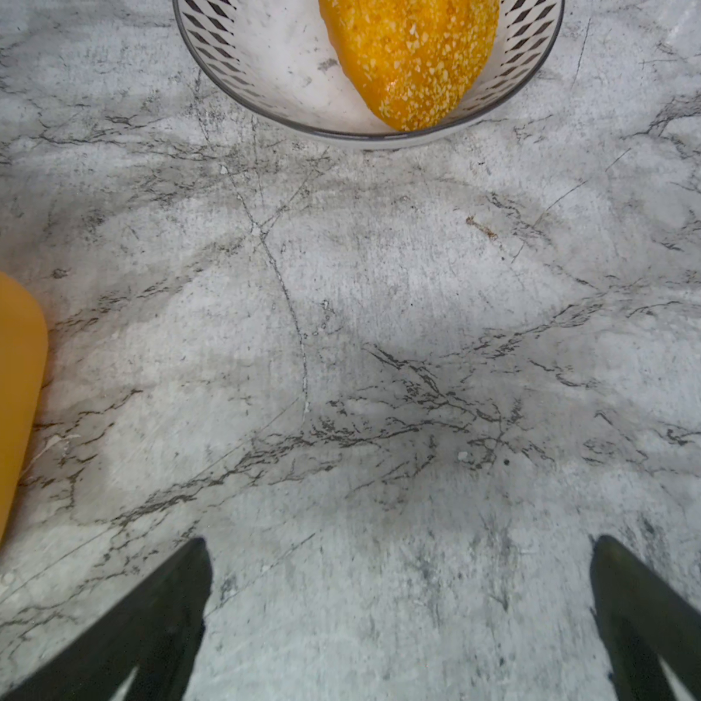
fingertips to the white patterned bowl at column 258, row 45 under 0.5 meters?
Yes

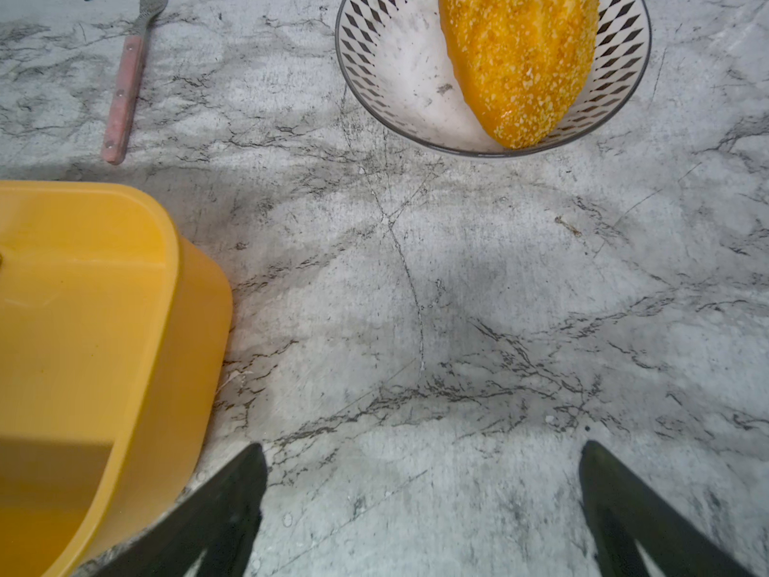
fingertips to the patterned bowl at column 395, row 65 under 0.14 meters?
No

